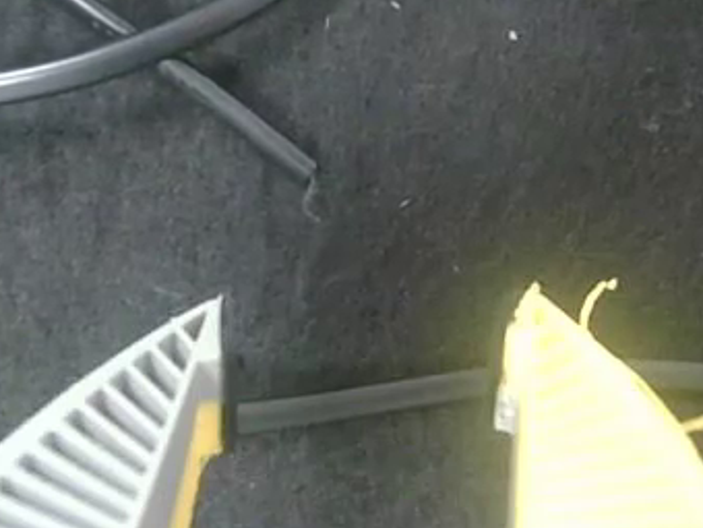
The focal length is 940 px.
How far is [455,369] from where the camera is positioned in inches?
6.00

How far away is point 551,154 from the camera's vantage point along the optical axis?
0.495 feet

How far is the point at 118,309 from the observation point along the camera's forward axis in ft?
0.494

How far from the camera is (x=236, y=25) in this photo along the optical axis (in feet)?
0.481

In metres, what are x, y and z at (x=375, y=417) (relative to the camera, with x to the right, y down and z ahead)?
(0.004, 0.024, 0.153)

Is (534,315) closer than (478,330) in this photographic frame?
Yes

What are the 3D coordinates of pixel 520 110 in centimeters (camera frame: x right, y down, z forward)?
(2.7, -2.5, 15.0)

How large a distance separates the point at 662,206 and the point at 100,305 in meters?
0.091

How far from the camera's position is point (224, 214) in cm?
15.0

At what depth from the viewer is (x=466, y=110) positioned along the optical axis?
150 mm

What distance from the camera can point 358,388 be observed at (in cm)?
15.2

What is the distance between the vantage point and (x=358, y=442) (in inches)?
6.03

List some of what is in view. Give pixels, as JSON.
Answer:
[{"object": "thin black cable", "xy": [362, 396]}]

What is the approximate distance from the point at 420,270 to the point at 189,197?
1.53 inches

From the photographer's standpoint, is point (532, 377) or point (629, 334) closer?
point (532, 377)

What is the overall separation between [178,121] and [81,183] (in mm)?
18
